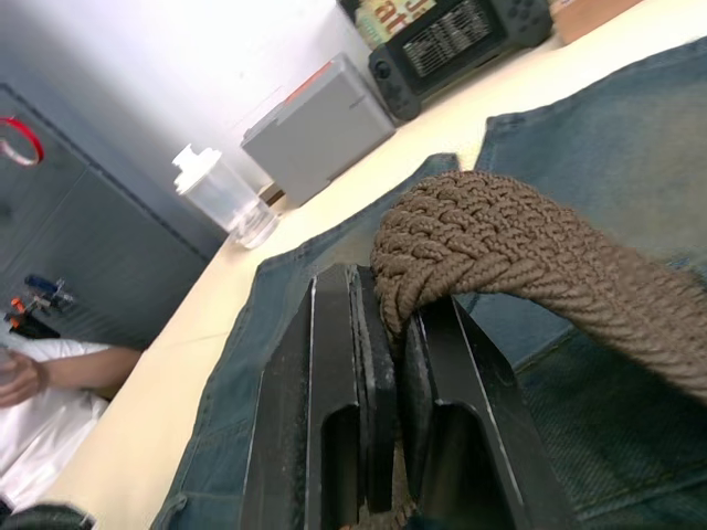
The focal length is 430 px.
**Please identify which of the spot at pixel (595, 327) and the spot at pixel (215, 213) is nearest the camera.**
the spot at pixel (595, 327)

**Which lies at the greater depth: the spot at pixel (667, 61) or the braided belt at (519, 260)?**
the spot at pixel (667, 61)

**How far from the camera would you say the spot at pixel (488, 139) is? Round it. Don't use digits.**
thirty-six centimetres

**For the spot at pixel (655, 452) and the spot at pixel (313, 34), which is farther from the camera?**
the spot at pixel (313, 34)

